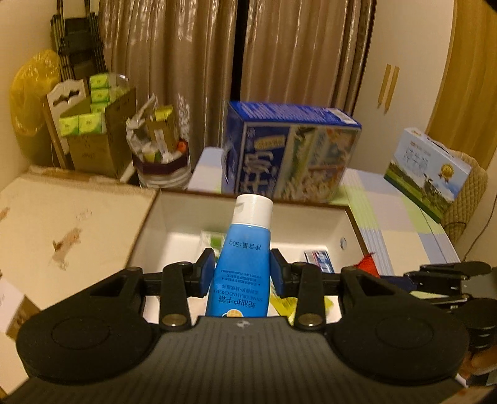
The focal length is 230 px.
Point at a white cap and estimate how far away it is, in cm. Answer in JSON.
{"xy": [252, 209], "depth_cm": 15.4}
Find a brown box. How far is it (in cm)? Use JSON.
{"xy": [97, 153], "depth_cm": 94.6}
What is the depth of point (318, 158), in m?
0.470
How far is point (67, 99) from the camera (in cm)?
94.6
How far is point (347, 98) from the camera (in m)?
1.324
